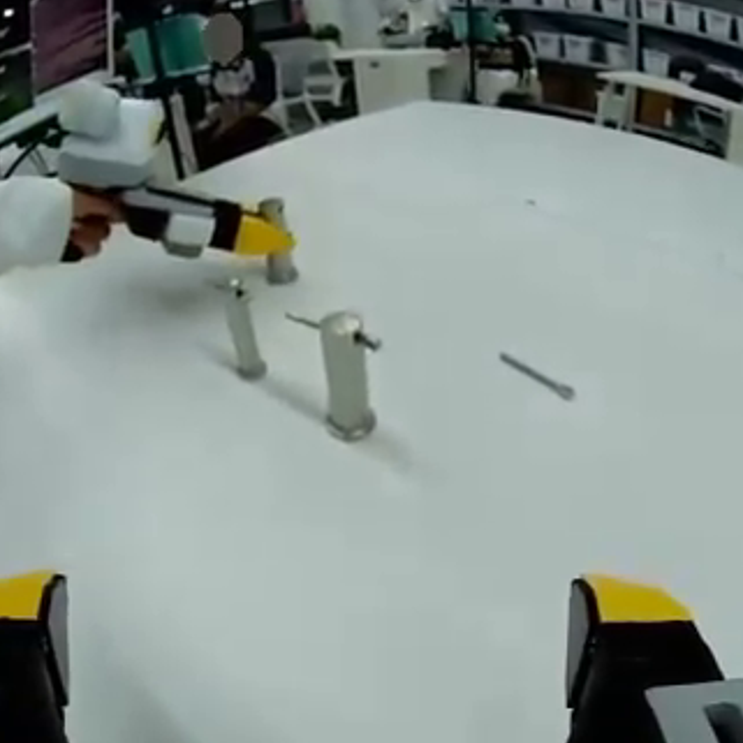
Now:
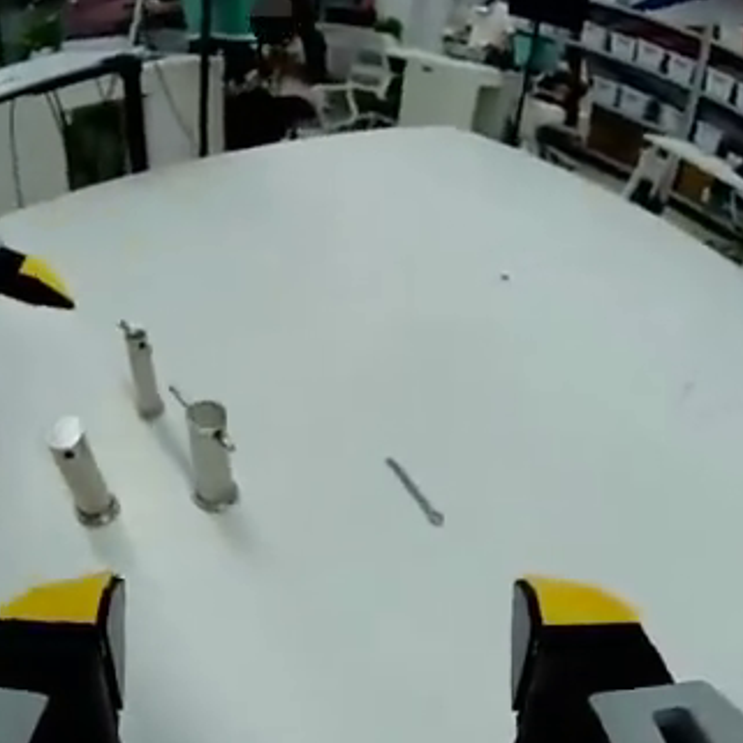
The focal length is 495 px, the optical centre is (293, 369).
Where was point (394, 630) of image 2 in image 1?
[576, 498]
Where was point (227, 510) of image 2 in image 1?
[369, 435]
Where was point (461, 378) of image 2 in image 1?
[532, 283]
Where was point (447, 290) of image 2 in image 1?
[486, 221]
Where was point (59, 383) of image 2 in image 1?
[142, 373]
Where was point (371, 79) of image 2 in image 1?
[323, 88]
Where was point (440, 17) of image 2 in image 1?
[372, 13]
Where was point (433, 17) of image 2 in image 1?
[365, 15]
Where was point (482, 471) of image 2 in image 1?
[586, 349]
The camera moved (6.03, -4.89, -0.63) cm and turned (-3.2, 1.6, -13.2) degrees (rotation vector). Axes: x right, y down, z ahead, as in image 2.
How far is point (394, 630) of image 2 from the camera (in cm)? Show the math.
Match in image 1: (576, 498)
Lens distortion: too large to triangulate
Depth ≈ 20.9 cm
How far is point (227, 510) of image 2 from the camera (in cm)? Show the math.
Match in image 1: (369, 435)
Lens distortion: small
With the camera's turn undone = (369, 435) rotated by (3.2, -1.6, 13.2) degrees = (341, 421)
Shift in x = 341 - 227 = 114 px
Pixels from centre = 341 - 293 = 48 px
Depth = (focal length × move right - pixels from centre × move ahead) / shift = (495 × 6.03 - 48 × (-0.63)) / 114 = (2984.85 - (-30.24)) / 114 = 3015.09 / 114 = 26.4 cm
